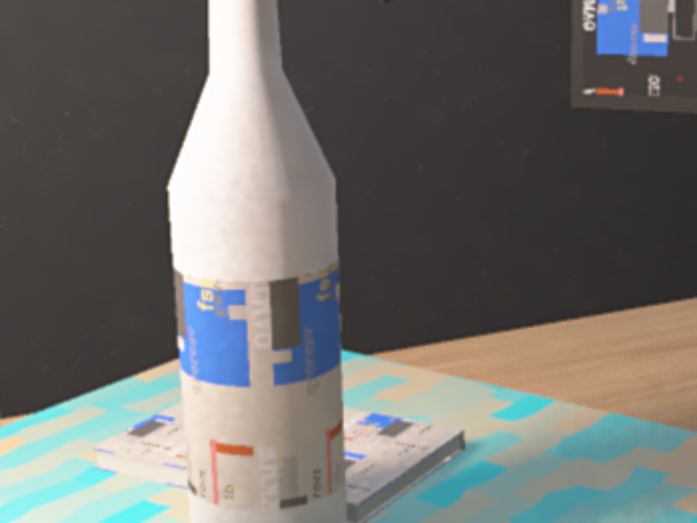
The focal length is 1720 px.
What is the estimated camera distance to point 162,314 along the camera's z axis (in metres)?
1.43

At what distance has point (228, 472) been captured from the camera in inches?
31.07

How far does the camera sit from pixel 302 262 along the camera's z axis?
0.77 m

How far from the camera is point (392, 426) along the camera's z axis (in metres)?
0.97

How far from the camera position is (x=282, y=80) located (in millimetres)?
769

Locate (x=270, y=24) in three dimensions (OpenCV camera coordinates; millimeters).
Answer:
(-34, -104, 760)

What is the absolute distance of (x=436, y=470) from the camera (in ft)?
3.06

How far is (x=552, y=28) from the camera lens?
1.52m

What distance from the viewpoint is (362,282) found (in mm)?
1501

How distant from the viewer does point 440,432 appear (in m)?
0.95
